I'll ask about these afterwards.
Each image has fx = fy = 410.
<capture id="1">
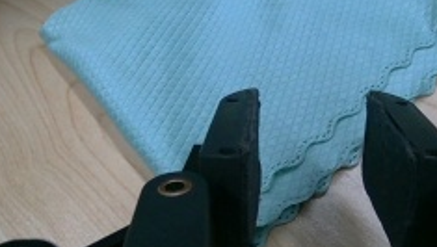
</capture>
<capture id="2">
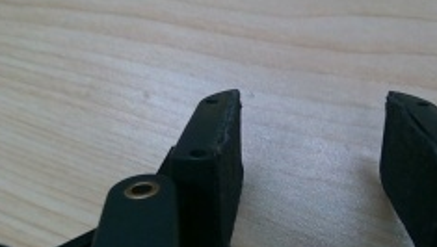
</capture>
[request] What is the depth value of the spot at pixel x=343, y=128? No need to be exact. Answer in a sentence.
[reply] The spot at pixel x=343, y=128 sits about 12 centimetres away.
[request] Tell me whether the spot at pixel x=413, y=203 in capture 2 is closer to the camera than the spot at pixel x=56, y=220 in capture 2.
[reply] Yes
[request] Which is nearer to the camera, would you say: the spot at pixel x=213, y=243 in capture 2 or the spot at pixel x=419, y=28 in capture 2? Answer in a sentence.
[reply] The closer one is the spot at pixel x=213, y=243 in capture 2.
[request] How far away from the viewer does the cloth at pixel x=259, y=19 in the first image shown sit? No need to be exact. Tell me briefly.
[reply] Looks like 16 centimetres.
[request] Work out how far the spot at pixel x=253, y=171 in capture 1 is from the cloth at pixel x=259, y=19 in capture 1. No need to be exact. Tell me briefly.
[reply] Best guess: 10 centimetres.
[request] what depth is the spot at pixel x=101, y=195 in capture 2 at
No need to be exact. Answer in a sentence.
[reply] The spot at pixel x=101, y=195 in capture 2 sits about 12 centimetres away.
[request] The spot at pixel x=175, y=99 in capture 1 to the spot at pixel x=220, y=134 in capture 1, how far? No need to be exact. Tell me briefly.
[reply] Straight line: 7 centimetres.
